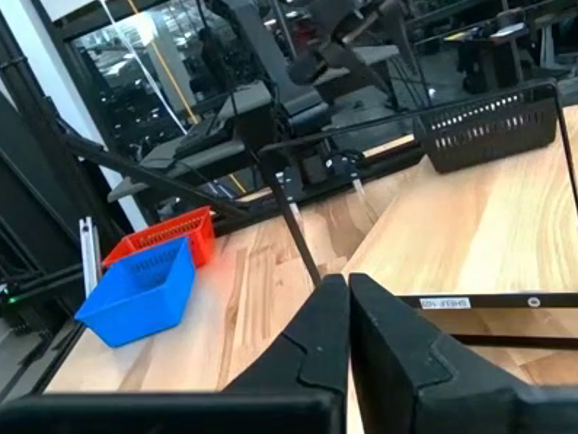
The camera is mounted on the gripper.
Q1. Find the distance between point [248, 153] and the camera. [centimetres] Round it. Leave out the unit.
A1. 116

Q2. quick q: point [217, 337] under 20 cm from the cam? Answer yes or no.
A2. No

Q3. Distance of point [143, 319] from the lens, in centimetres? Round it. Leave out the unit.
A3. 54

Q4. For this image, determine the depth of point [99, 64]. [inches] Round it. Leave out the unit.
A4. 136

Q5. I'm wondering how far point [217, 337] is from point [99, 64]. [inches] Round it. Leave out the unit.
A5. 136

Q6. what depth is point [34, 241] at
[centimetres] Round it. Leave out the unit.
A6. 279

